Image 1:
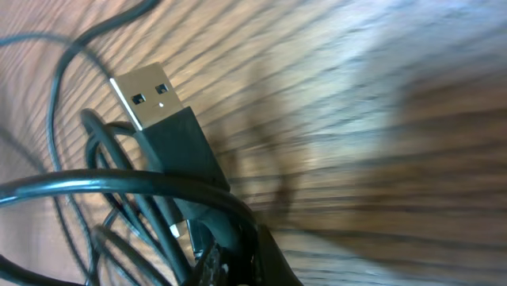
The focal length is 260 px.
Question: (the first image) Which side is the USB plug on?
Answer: Left

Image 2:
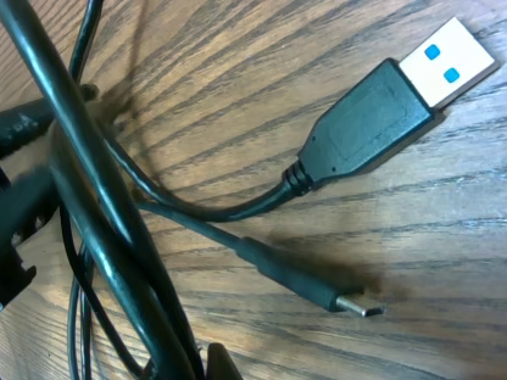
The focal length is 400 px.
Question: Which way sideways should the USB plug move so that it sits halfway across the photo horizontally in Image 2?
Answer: Left

